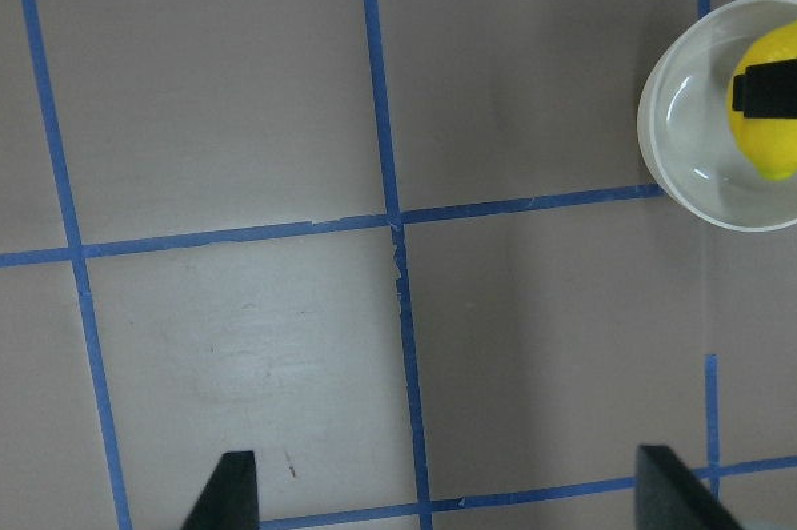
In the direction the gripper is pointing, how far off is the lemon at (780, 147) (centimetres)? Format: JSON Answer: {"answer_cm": 23.6}
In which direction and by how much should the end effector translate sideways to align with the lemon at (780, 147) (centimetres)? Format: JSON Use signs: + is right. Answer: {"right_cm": 22.6}
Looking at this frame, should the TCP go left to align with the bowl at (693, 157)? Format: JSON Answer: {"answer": false}
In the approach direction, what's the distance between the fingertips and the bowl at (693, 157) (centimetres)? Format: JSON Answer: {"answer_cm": 31.6}
